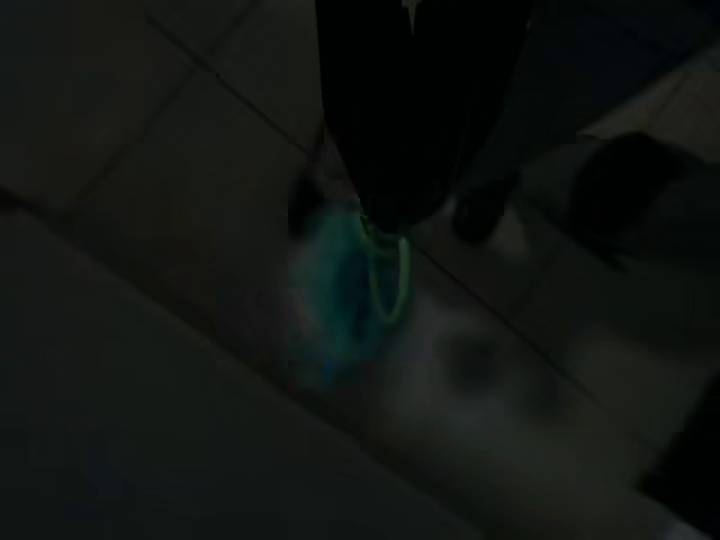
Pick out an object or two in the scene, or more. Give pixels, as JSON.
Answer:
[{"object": "teal keychain", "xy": [339, 281]}]

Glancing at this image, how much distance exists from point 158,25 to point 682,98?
0.714 metres

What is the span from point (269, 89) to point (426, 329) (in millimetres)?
388

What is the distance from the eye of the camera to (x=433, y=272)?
0.630 m

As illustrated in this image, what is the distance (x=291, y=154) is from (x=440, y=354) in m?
0.344

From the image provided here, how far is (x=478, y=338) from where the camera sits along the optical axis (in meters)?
0.647

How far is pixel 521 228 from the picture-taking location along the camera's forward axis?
2.081ft

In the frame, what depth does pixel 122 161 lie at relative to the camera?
0.568 m

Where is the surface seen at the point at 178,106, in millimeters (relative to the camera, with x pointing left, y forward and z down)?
(239, 573, -222)

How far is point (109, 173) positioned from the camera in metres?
0.567

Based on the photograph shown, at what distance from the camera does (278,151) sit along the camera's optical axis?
0.589 m

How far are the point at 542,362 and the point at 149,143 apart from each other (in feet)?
2.060

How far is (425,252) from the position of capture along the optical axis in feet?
2.054

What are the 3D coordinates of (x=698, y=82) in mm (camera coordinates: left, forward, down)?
(-471, 634, -278)

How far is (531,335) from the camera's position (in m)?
0.659
